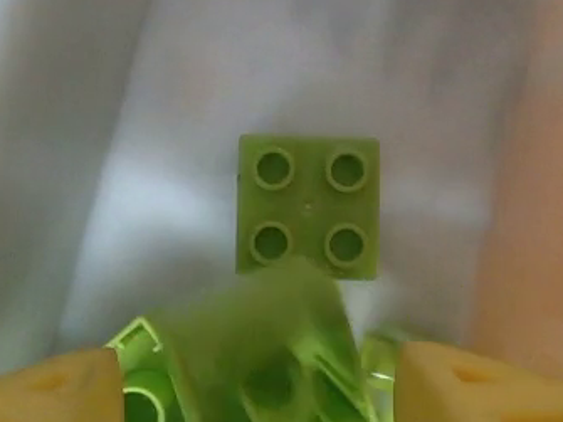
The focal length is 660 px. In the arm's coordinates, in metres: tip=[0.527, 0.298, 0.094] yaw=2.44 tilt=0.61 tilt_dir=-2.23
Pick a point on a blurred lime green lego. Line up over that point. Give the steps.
Blurred lime green lego: pixel (271, 404)
Spot straight below the gripper: (262, 339)
Gap right in the image ≈ 0.002 m
Gap up in the image ≈ -0.013 m
Image right, in the arm's axes = (cos(yaw), sin(yaw)) = (cos(2.44), sin(2.44)) = (-0.764, 0.645)
Image up, in the arm's axes = (-sin(yaw), cos(yaw)) = (-0.645, -0.764)
Move = gap right × image right + gap up × image up = 0.002 × (-0.764, 0.645) + (-0.013) × (-0.645, -0.764) = (0.007, 0.011) m
Goal = tip + move = (0.527, 0.298) + (0.007, 0.011) = (0.534, 0.309) m
Distance to move = √(0.007² + 0.011²) = 0.013 m
Already lined up (within 0.02 m)? 0.013 < 0.02, so yes
